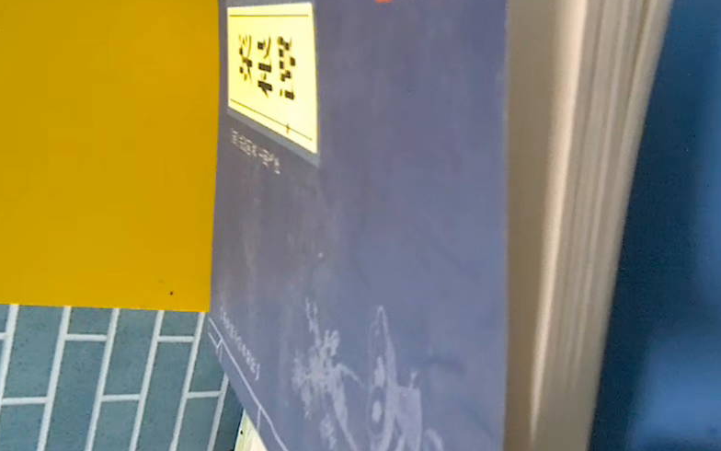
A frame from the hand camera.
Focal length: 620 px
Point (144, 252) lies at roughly 266 mm from the camera.
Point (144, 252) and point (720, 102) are 226 mm apart.
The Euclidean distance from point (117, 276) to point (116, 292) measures 6 mm.
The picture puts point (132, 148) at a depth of 255 mm.
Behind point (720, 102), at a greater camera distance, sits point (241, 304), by 133 mm.
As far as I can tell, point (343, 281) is 132 mm from the camera.
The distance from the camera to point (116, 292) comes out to 266 mm.
